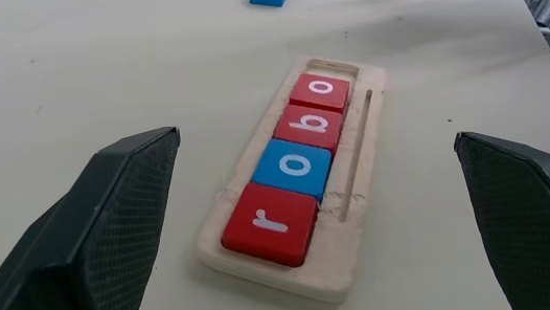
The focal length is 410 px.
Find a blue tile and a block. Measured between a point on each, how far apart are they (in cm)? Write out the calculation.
Blue tile: at (291, 165), depth: about 19.9 cm
Block: at (270, 226), depth: about 16.6 cm
Gap across the image: about 2.2 cm
Depth gap = 19.9 - 16.6 = 3.3 cm
Straight-line distance = sqrt(gap across the image^2 + depth gap^2) = sqrt(2.2^2 + 3.3^2) = 4.0 cm
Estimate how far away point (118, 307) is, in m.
0.07
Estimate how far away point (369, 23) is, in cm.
38.3
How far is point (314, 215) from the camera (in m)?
0.18
